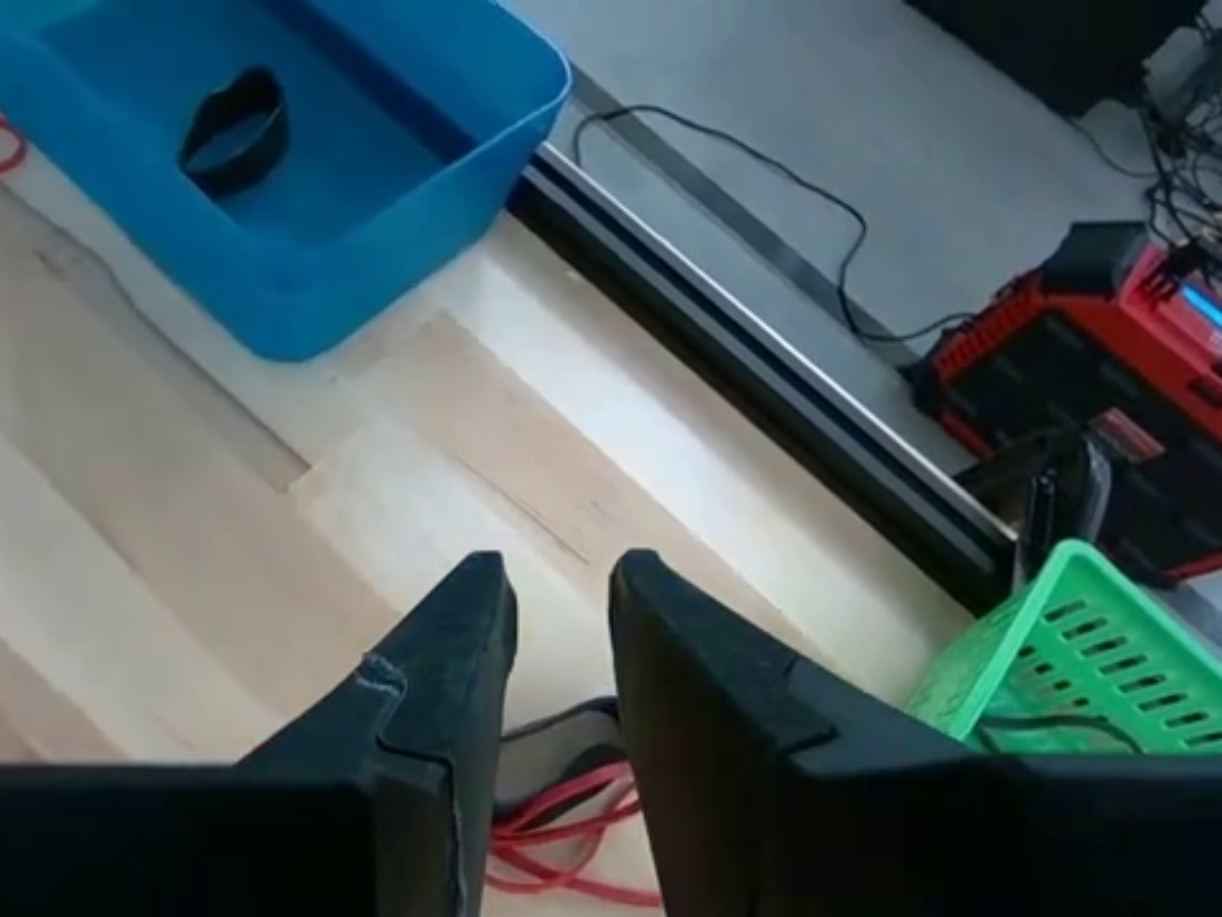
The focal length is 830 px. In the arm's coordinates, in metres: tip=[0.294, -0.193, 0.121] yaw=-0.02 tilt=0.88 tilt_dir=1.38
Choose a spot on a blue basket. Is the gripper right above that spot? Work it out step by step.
Blue basket: pixel (294, 154)
Spot straight below the gripper: (431, 751)
Error right in the image ≈ -0.059 m
Error up in the image ≈ 0.202 m
Image right, in the arm's axes = (cos(yaw), sin(yaw)) = (cos(-0.02), sin(-0.02)) = (1.000, -0.020)
Image up, in the arm's axes = (-sin(yaw), cos(yaw)) = (0.020, 1.000)
Move = error right × image right + error up × image up = -0.059 × (1.000, -0.020) + 0.202 × (0.020, 1.000) = (-0.055, 0.203) m
Goal = tip + move = (0.294, -0.193) + (-0.055, 0.203) = (0.239, 0.010) m
Length of the move = √((-0.055)² + 0.203²) = 0.210 m
Lined up (within 0.02 m)? 0.210 ≥ 0.02, so no
